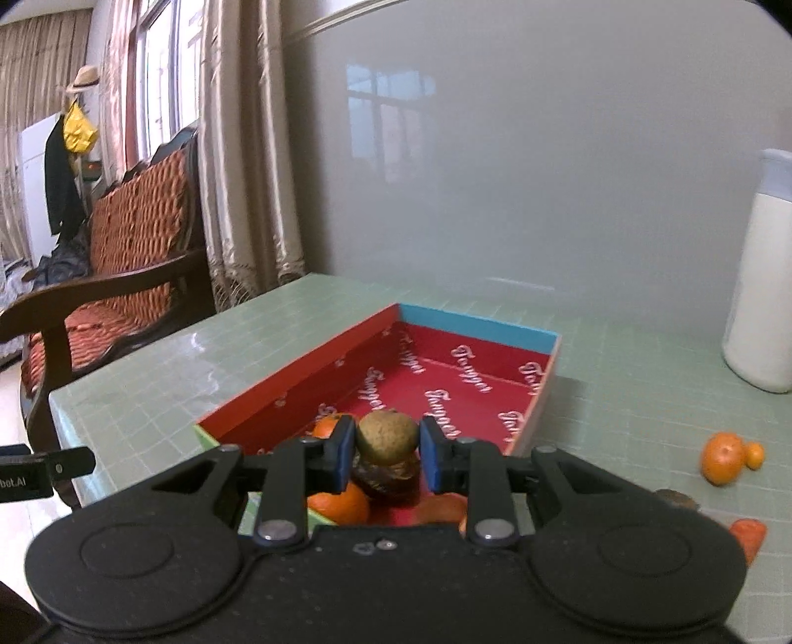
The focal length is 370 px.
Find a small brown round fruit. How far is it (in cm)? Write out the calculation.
Location: (386, 437)
Edge pixels: (387, 409), (387, 465)
Size in pixels = 465 − 409 = 56 px
Physical size ≈ 2.0 cm
Distance = focal length × physical size ÷ size in pixels = 370 × 2.0 ÷ 56 = 13.2 cm
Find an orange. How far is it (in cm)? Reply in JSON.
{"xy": [347, 508], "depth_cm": 18.0}
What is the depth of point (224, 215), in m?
0.661
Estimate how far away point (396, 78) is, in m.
0.515
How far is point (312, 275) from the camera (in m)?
0.709
